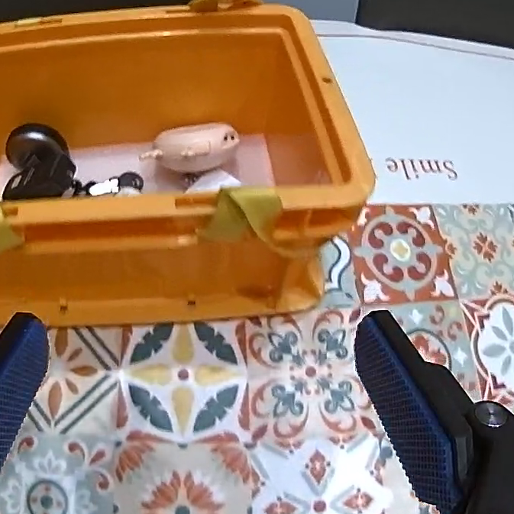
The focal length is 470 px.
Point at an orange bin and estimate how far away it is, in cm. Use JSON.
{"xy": [119, 76], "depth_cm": 37.2}
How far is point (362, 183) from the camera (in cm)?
23.9
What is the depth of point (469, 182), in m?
0.430
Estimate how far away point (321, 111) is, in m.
0.285
